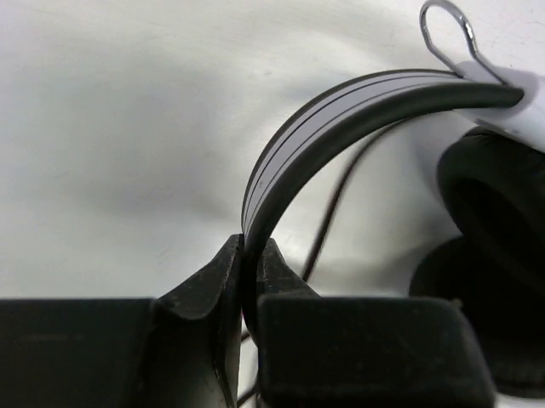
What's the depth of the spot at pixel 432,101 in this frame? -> 10 cm.
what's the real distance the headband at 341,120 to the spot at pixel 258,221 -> 4 cm.
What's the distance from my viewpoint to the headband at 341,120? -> 10 cm.
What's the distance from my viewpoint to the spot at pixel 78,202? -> 19 cm.
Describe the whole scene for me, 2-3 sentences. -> Dark gripper fingers at the bottom hold a curved black band with a grey inner strip. The band runs to a white part with a metal wire loop at the upper right, next to rounded black padding. The background is a plain whitish surface with soft shadows.
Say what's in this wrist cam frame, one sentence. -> A dark gripper is closed on a curved black and grey band that looks like part of a pair of headphones, over a pale surface.
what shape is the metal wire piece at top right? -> A narrow loop
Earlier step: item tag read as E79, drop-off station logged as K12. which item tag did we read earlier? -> E79
